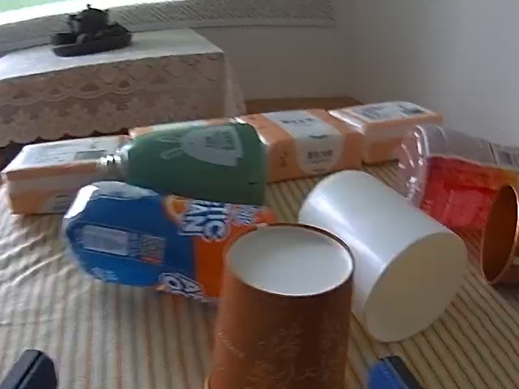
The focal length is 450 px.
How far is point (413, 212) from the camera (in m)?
0.229
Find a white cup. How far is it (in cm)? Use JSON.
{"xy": [385, 256], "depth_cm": 20.9}
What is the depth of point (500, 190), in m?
0.276
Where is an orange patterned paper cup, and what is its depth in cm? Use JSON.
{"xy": [279, 338], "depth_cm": 16.4}
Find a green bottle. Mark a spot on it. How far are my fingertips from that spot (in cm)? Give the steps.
Where the fingertips would meet: pixel (212, 346), depth ≈ 13.1 cm
Green bottle: pixel (203, 161), depth ≈ 31.6 cm
Ahead = object depth − fingertip depth = 31.6 − 13.1 = 18.5 cm
Right of the fingertips ≈ -0.7 cm
Down from the fingertips ≈ -8.4 cm
Distance = √(ahead² + right² + down²) = √(18.5² + (-0.7)² + (-8.4)²) = 20.3 cm
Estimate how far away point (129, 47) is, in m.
1.160
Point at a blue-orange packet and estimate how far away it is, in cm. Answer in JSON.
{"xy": [138, 236], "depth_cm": 25.1}
